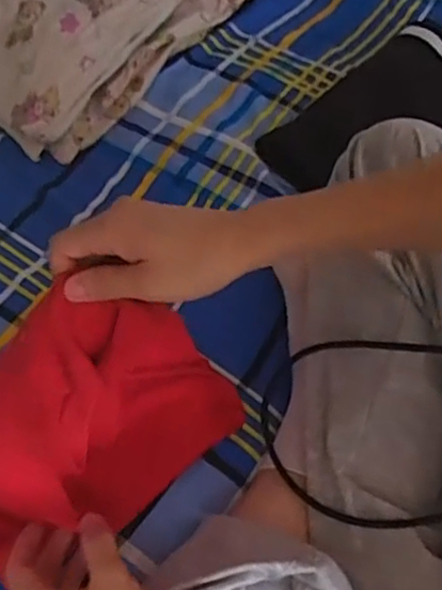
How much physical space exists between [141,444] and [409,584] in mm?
230

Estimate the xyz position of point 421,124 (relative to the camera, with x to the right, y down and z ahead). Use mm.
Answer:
(167, -142, 558)

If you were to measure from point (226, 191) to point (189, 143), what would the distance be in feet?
0.29

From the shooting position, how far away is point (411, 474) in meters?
0.50

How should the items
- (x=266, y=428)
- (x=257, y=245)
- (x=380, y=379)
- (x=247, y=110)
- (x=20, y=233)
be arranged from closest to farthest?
1. (x=257, y=245)
2. (x=380, y=379)
3. (x=266, y=428)
4. (x=20, y=233)
5. (x=247, y=110)

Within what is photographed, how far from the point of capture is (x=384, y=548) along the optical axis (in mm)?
486

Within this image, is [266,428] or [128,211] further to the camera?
[266,428]

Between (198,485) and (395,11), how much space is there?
2.114ft

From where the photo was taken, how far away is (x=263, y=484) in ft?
1.81

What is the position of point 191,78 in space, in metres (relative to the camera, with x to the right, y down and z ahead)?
(-0.037, -0.271, 0.834)

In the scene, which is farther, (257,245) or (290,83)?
(290,83)

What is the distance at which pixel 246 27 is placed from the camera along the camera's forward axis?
2.883 ft

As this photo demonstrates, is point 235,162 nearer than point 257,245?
No

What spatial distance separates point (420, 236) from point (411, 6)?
1.886ft

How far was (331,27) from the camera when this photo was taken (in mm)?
859

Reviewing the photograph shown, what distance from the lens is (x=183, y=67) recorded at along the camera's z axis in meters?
0.85

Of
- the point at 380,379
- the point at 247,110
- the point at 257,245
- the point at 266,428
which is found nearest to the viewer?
the point at 257,245

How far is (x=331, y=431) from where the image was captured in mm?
530

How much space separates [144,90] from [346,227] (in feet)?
1.63

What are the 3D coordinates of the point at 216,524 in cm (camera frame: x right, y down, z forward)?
(-0.4, 17.5, 50.4)

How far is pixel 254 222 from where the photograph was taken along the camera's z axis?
1.329ft

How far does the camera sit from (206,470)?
56.4 centimetres

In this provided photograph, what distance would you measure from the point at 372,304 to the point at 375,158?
122mm
